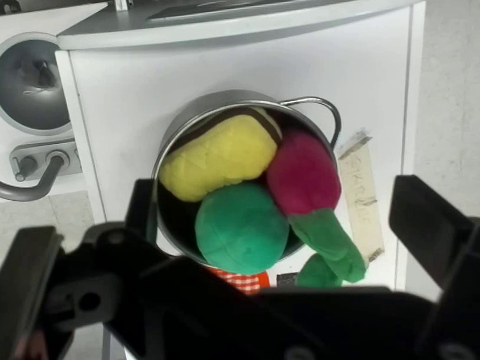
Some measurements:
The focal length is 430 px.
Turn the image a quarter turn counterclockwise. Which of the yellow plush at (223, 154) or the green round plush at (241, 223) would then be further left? the yellow plush
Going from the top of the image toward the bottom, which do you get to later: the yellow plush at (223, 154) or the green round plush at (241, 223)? the green round plush
